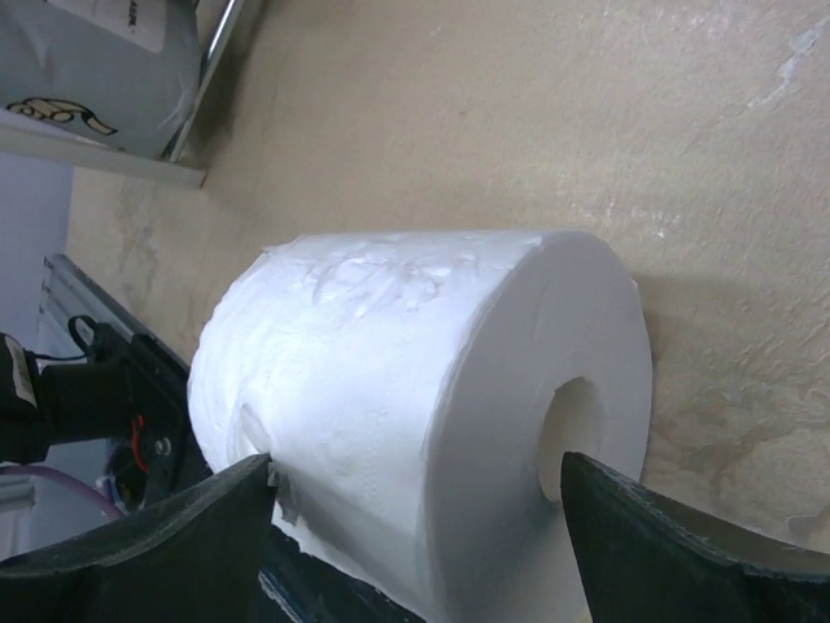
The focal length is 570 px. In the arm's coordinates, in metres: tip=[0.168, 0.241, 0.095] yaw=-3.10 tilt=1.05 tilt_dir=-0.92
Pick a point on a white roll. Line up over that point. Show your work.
White roll: at (418, 360)
Where the gripper would land: (417, 457)
Offset right in the picture: about 0.023 m
Offset up in the picture: about 0.026 m
Picture right, in the arm's axes = (cos(yaw), sin(yaw)) = (cos(-3.10), sin(-3.10)) = (-0.999, -0.042)
Picture up, in the arm's axes = (-sin(yaw), cos(yaw)) = (0.042, -0.999)
Move = offset right * picture right + offset up * picture up = 0.023 * (-0.999, -0.042) + 0.026 * (0.042, -0.999) = (-0.022, -0.027) m
Goal = tip + move = (0.168, 0.241) + (-0.022, -0.027) = (0.146, 0.214) m
Length of the move = sqrt((-0.022)^2 + (-0.027)^2) = 0.035 m
Lined up before moving (within 0.02 m)? 0.035 >= 0.02, so no
